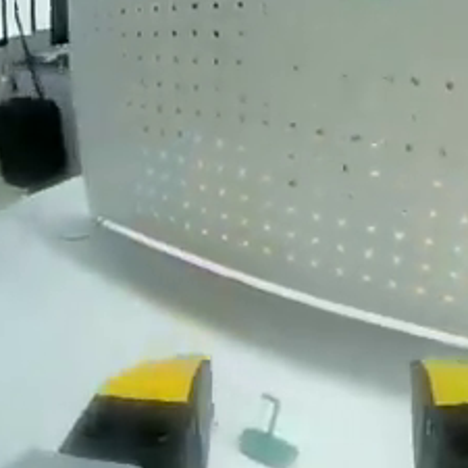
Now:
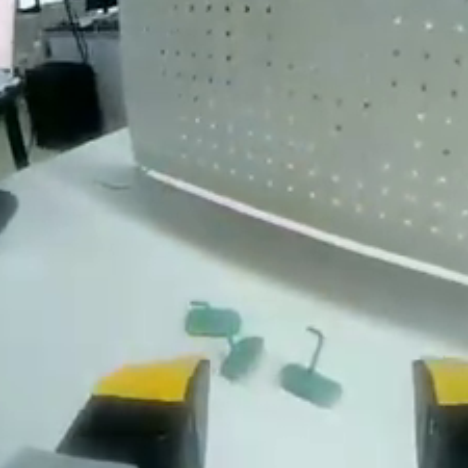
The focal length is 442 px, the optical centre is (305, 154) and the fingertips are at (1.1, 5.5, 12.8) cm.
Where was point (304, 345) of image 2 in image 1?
[260, 411]
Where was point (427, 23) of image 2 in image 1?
[382, 72]
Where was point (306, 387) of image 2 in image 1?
[263, 452]
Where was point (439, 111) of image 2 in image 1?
[399, 161]
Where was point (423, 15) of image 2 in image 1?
[377, 63]
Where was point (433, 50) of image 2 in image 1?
[390, 99]
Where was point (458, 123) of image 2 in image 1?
[419, 173]
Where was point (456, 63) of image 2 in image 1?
[414, 111]
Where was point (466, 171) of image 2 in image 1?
[426, 224]
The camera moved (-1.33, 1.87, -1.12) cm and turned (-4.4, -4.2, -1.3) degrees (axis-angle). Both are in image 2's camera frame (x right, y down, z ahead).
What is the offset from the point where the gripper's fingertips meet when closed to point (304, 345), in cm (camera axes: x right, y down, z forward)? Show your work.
Match in image 1: (260, 411)
Lens distortion: too large to triangulate
Depth by eye ~ 32.2 cm
Right of the camera ~ -0.1 cm
Down from the camera ~ 14.9 cm
From the fingertips = (right, down, depth) - fingertips = (-0.1, 14.9, 32.2) - (1.1, 5.5, 12.8) = (-1.2, 9.4, 19.4) cm
Between the fingers? no
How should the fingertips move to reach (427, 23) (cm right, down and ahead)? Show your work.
Match in image 1: (382, 72)
Lens distortion: too large to triangulate
Depth by eye ~ 32.7 cm
Right of the camera ~ 9.6 cm
Down from the camera ~ -10.3 cm
From the fingertips = (right, down, depth) - fingertips = (9.6, -10.3, 32.7) - (1.1, 5.5, 12.8) = (8.5, -15.8, 19.9) cm
Between the fingers? no
